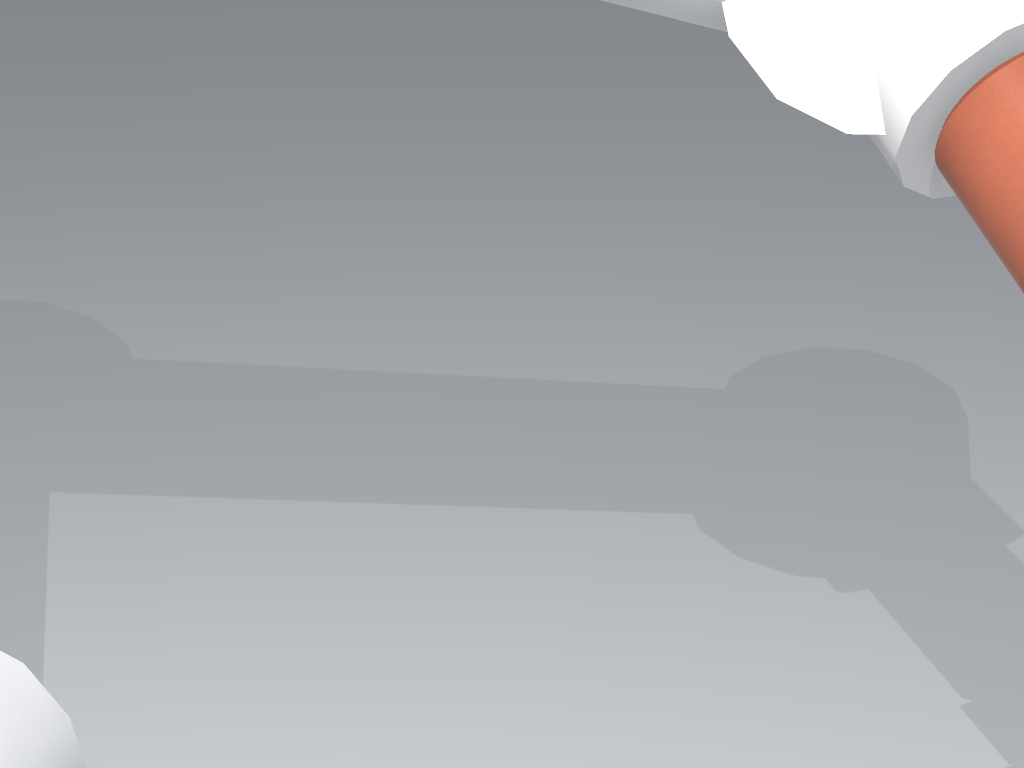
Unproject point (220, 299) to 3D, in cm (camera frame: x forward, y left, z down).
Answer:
(163.7, 25.9, -7.5)

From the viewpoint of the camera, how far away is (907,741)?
855mm

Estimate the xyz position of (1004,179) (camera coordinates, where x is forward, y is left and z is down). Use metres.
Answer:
(0.501, -0.134, -0.056)

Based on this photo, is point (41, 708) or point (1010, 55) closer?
point (1010, 55)

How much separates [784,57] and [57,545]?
68.8cm

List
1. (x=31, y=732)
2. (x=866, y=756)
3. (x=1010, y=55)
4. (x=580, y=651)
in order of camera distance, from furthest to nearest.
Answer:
(x=580, y=651) > (x=866, y=756) > (x=31, y=732) > (x=1010, y=55)

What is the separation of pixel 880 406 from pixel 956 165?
2.720ft

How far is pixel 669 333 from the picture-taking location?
1520mm

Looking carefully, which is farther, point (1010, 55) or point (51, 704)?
point (51, 704)

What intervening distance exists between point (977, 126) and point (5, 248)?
1472 millimetres

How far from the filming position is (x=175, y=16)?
153.29 inches

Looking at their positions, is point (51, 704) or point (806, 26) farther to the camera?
point (51, 704)

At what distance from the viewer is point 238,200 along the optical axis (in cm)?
205.2

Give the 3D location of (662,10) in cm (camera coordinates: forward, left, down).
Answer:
(53.7, -4.4, -10.9)

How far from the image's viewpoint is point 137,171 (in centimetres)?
222.2

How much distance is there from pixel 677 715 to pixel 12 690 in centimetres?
39.2

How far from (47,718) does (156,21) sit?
3.388m

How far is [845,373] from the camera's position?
4.622 ft

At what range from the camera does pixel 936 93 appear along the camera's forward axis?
20.03 inches

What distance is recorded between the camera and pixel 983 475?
3.912 ft

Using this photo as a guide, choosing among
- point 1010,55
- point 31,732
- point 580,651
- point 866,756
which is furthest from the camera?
point 580,651

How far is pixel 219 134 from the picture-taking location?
247.1 centimetres

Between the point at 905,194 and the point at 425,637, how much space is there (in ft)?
4.065
